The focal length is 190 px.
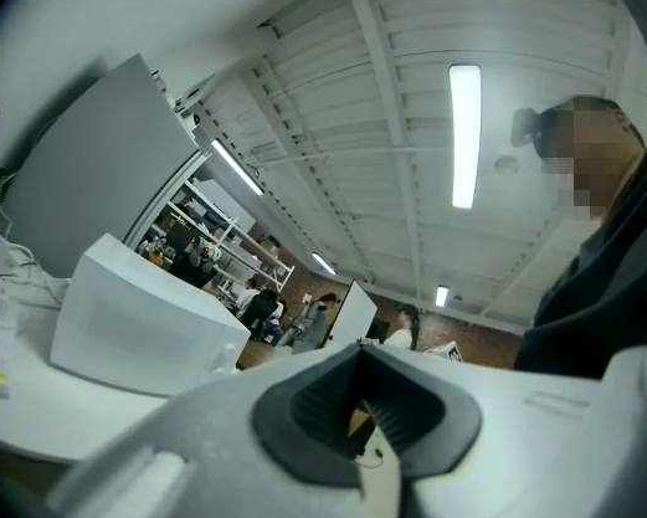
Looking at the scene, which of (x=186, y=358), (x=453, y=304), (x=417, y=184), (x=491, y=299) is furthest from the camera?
(x=453, y=304)

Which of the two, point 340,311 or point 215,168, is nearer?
point 340,311

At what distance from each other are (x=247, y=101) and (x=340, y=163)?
1502 millimetres

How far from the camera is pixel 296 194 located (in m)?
3.457

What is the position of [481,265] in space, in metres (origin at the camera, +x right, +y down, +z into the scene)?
(2.631, 0.128, 2.509)

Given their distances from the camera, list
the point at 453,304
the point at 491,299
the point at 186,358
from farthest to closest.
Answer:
1. the point at 453,304
2. the point at 491,299
3. the point at 186,358

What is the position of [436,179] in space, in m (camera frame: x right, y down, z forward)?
(1.227, -0.882, 1.735)

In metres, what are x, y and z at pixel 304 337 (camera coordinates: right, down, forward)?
(-0.289, 1.149, 2.669)

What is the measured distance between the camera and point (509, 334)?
125.69 inches

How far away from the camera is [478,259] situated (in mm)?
2439

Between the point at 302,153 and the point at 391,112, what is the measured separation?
1517 mm

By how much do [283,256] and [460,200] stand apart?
16.933 ft

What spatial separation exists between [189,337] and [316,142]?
2401 millimetres

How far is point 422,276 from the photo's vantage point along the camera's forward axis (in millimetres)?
3937

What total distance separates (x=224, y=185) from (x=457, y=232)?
430.7 centimetres

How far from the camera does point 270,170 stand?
3142 mm

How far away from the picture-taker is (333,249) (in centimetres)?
502.4

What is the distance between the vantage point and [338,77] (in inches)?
50.55

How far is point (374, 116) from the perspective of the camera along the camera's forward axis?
148.6 centimetres

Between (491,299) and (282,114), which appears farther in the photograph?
(491,299)

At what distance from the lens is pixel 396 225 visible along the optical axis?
2841 millimetres

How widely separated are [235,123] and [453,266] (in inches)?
174.39

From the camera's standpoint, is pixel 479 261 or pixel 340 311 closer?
pixel 340 311
